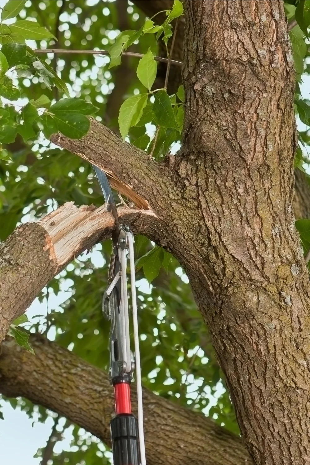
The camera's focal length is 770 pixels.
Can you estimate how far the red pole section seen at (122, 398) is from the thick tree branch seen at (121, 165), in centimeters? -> around 43.1 cm
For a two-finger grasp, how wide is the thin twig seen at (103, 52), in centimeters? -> around 0.6 cm
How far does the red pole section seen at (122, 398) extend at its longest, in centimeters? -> around 5.0 cm
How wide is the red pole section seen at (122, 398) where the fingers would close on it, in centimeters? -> around 2.4 cm
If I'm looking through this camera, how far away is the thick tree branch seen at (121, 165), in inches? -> around 56.8 in
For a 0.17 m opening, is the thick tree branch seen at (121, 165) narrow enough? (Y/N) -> Y
